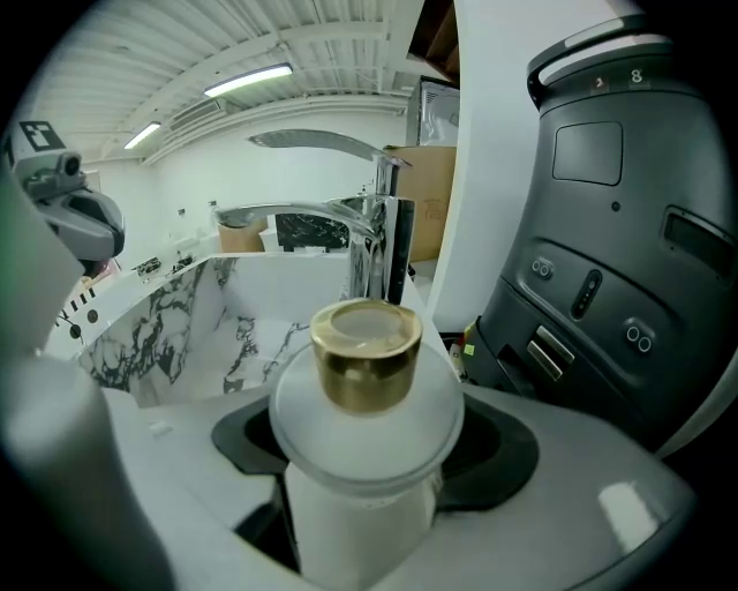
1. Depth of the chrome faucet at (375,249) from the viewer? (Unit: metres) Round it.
0.11
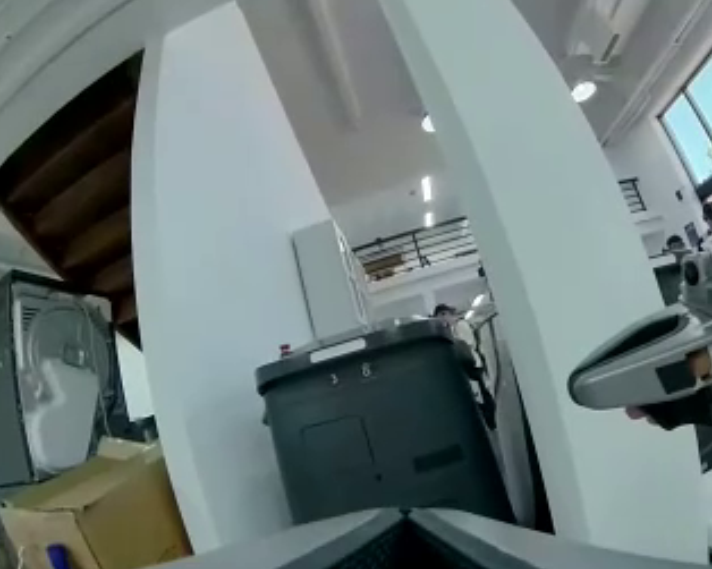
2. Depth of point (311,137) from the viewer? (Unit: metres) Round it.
5.42
